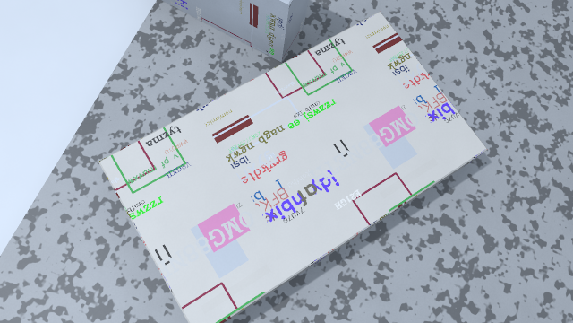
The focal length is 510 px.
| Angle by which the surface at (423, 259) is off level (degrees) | 0 degrees |
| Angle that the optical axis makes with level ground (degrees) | 71 degrees |
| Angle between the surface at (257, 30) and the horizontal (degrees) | 90 degrees |
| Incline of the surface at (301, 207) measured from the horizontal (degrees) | 0 degrees |
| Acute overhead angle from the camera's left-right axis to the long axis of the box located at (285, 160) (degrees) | 33 degrees |
